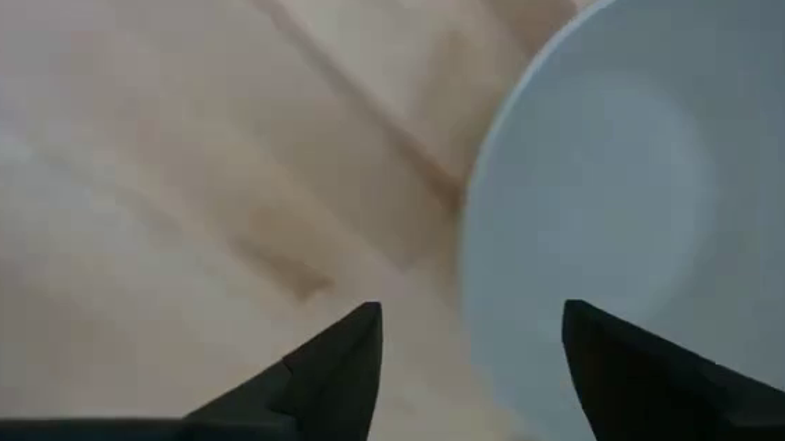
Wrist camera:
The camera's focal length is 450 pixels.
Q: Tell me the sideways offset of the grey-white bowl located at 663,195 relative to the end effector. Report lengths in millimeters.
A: Around 103 millimeters right.
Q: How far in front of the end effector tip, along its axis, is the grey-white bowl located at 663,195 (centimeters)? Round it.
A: That'd be 12 centimeters.
